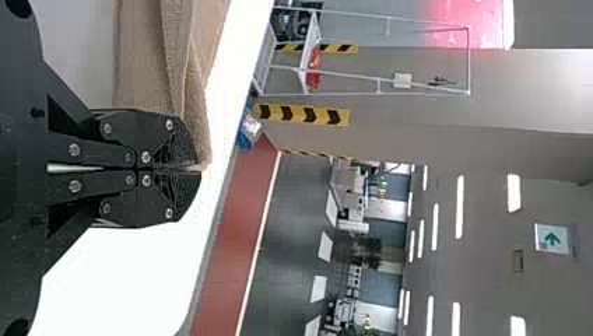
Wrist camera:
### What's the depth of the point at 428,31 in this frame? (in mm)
Close to 2235 mm.

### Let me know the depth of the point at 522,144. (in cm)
Close to 212.5 cm.

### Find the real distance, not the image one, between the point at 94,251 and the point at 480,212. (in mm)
My estimate is 5562 mm.

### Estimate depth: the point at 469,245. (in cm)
Maybe 525.5 cm.

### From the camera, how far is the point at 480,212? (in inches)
192.1 in from the camera.

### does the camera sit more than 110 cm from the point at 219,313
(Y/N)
Y

